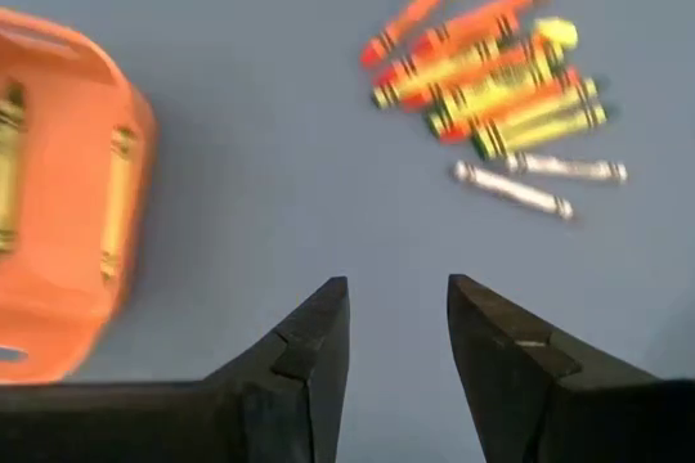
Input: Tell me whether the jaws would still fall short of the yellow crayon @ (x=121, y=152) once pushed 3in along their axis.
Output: yes
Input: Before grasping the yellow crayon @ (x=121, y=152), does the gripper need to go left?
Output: yes
